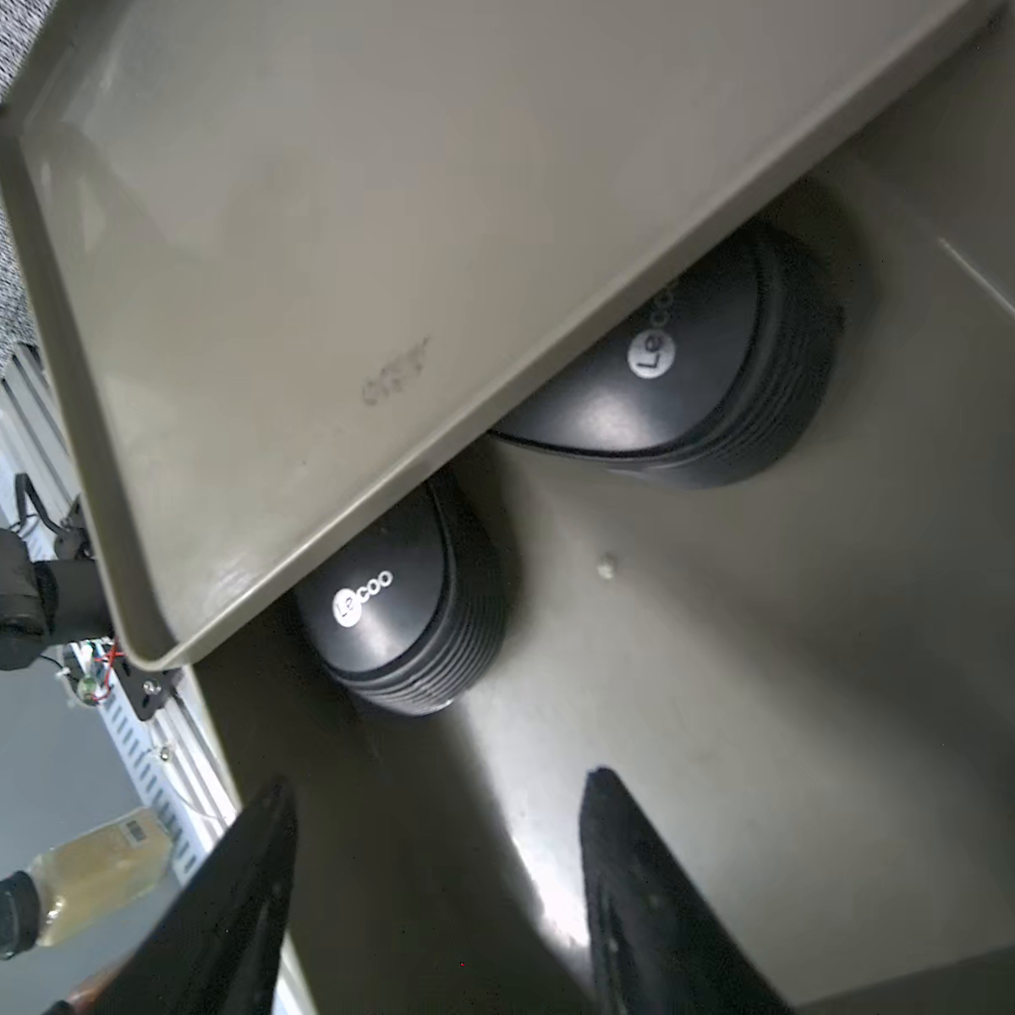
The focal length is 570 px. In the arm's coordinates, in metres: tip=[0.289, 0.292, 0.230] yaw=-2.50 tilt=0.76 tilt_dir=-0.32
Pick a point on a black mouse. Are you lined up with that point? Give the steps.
Black mouse: at (691, 396)
Spot straight below the gripper: (550, 725)
Gap right in the image ≈ 0.042 m
Gap up in the image ≈ 0.071 m
Image right, in the arm's axes = (cos(yaw), sin(yaw)) = (cos(-2.50), sin(-2.50)) = (-0.801, -0.598)
Image up, in the arm's axes = (-sin(yaw), cos(yaw)) = (0.598, -0.801)
Move = gap right × image right + gap up × image up = 0.042 × (-0.801, -0.598) + 0.071 × (0.598, -0.801) = (0.009, -0.082) m
Goal = tip + move = (0.289, 0.292) + (0.009, -0.082) = (0.298, 0.210) m
Length of the move = √(0.009² + (-0.082)²) = 0.082 m
Lined up (within 0.02 m)? 0.082 ≥ 0.02, so no
